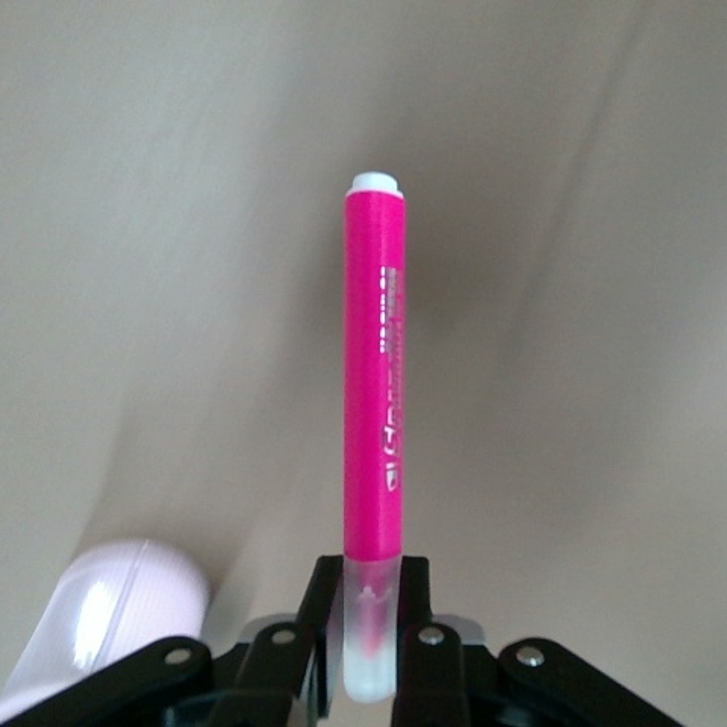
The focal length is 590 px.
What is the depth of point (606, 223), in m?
0.29
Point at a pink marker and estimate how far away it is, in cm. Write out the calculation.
Pixel: (374, 200)
Edge pixels: (344, 437), (403, 437)
Size in pixels = 403 - 344 = 59 px
Physical size ~ 1.5 cm
Depth = focal length * physical size / size in pixels = 590 * 1.5 / 59 = 15.0 cm
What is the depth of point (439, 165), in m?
0.27
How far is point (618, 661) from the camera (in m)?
0.41
